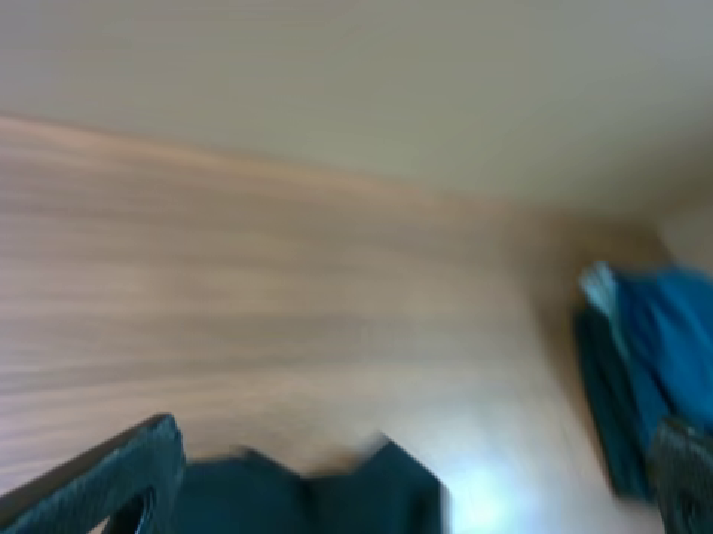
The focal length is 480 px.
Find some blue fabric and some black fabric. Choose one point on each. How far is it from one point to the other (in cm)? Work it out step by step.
Blue fabric: at (697, 341), depth ≈ 52.5 cm
Black fabric: at (608, 390), depth ≈ 56.5 cm
Gap across the image ≈ 10.4 cm
Depth gap = 56.5 - 52.5 = 4.0 cm
Distance = √(gap across the image² + depth gap²) = √(10.4² + 4.0²) = 11.1 cm
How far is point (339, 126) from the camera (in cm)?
49.2
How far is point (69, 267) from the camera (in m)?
0.352
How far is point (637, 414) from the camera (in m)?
0.533
